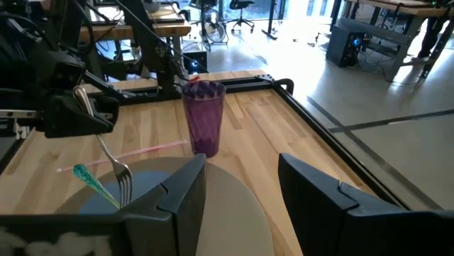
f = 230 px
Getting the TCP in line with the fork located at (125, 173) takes 0.153 metres to the left and 0.122 metres down.
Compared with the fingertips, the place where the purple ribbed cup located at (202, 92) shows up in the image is higher.
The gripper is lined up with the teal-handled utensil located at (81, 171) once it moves 0.237 metres to the left and 0.137 metres down.
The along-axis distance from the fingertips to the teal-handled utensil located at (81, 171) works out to 0.215 metres.
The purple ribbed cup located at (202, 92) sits 0.407 metres from the gripper's fingertips.
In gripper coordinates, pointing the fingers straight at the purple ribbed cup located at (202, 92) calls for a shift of 0.060 metres to the left and 0.053 metres down.
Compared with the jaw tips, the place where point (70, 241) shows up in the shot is lower.
